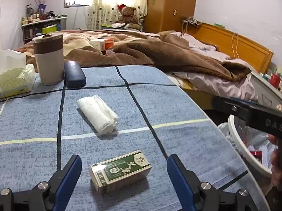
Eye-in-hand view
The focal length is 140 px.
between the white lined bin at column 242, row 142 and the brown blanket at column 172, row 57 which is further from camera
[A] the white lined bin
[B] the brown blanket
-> B
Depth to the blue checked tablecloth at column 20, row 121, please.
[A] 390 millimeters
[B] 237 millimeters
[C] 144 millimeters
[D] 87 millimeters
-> B
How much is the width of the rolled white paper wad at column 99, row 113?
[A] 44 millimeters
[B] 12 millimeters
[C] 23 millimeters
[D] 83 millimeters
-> A
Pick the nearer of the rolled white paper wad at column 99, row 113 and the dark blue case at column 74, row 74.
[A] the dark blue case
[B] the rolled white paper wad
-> B
